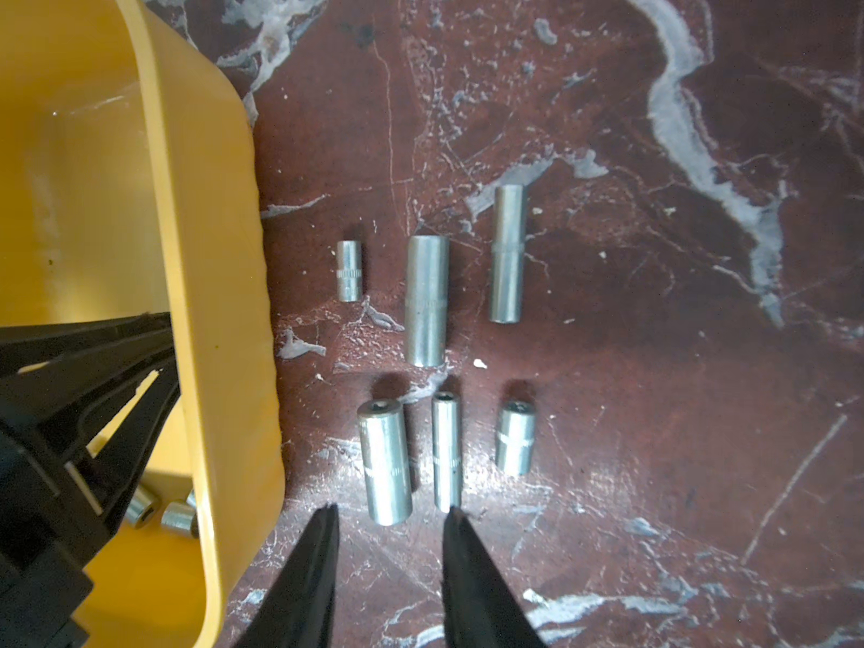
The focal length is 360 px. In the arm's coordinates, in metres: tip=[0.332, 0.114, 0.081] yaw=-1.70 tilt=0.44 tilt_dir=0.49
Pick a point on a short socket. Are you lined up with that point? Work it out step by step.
Short socket: at (349, 250)
Spot straight below the gripper: (428, 428)
Gap right in the picture ≈ -0.034 m
Gap up in the picture ≈ 0.071 m
Picture right, in the arm's axes = (cos(yaw), sin(yaw)) = (cos(-1.70), sin(-1.70)) = (-0.129, -0.992)
Picture up, in the arm's axes = (-sin(yaw), cos(yaw)) = (0.992, -0.129)
Move = gap right × picture right + gap up × picture up = -0.034 × (-0.129, -0.992) + 0.071 × (0.992, -0.129) = (0.075, 0.025) m
New position = tip + move = (0.332, 0.114) + (0.075, 0.025) = (0.407, 0.139) m
Distance to move = √(0.075² + 0.025²) = 0.079 m
Lined up (within 0.02 m)? 0.079 ≥ 0.02, so no
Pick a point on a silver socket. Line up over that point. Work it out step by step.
Silver socket: at (382, 422)
Spot straight below the gripper: (428, 428)
Gap right in the picture ≈ -0.018 m
Gap up in the picture ≈ 0.005 m
Picture right, in the arm's axes = (cos(yaw), sin(yaw)) = (cos(-1.70), sin(-1.70)) = (-0.129, -0.992)
Picture up, in the arm's axes = (-sin(yaw), cos(yaw)) = (0.992, -0.129)
Move = gap right × picture right + gap up × picture up = -0.018 × (-0.129, -0.992) + 0.005 × (0.992, -0.129) = (0.007, 0.017) m
New position = tip + move = (0.332, 0.114) + (0.007, 0.017) = (0.339, 0.131) m
Distance to move = √(0.007² + 0.017²) = 0.018 m
Lined up already (within 0.02 m)? 0.018 < 0.02, so yes
